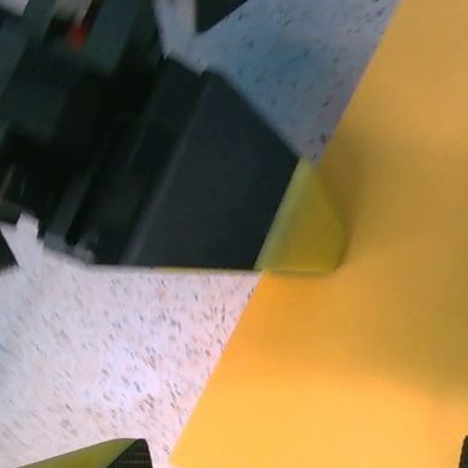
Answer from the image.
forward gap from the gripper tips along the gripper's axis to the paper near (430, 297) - 9 cm
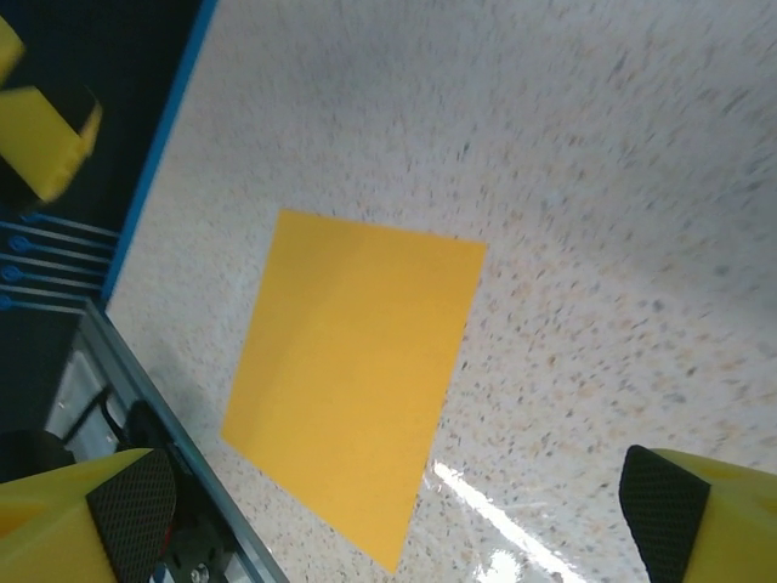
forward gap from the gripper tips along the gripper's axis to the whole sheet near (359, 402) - 17 cm
